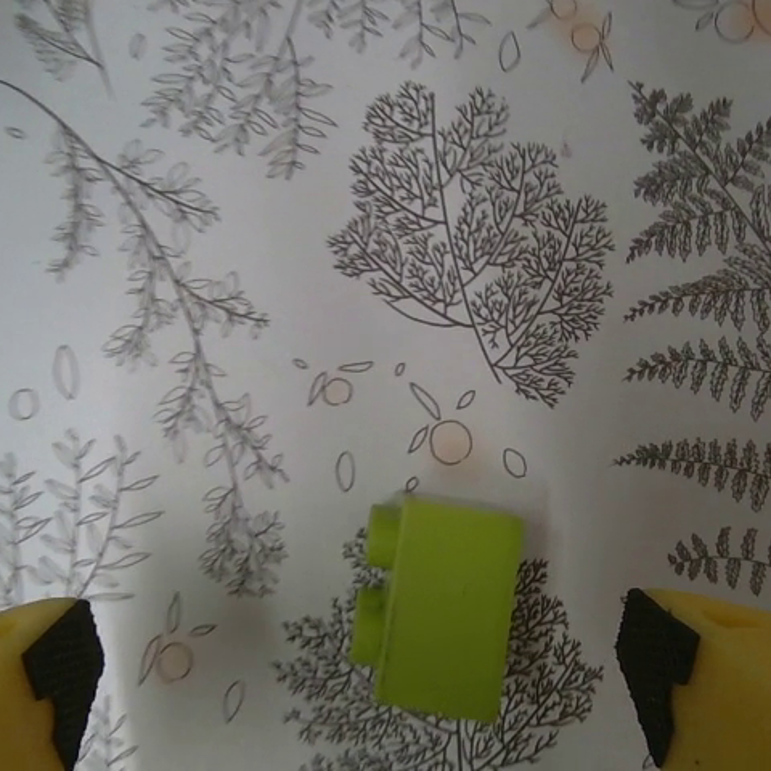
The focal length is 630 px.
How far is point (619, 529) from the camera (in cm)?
12.8
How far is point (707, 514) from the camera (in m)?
0.128
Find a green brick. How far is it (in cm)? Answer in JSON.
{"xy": [440, 607], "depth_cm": 9.7}
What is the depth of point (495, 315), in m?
0.133
